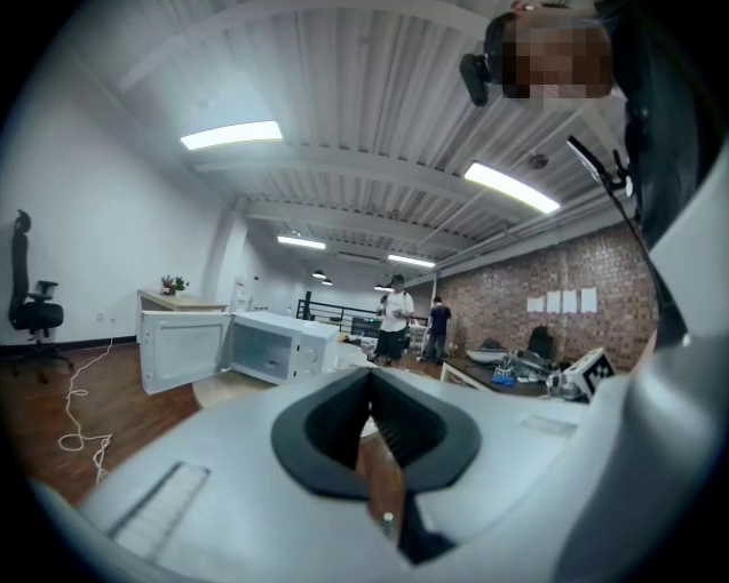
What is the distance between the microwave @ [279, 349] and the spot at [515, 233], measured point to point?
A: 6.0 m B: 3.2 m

B

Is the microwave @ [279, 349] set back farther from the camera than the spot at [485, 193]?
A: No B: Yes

A

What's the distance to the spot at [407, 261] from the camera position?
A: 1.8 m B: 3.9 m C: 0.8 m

B

